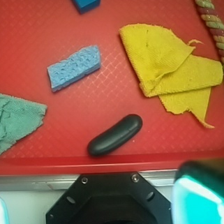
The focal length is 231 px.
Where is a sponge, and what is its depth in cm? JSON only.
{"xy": [75, 68], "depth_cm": 26.7}
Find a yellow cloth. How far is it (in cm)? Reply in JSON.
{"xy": [169, 68], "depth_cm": 27.1}
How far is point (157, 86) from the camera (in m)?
0.277
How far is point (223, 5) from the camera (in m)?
0.306
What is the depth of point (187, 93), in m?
0.287
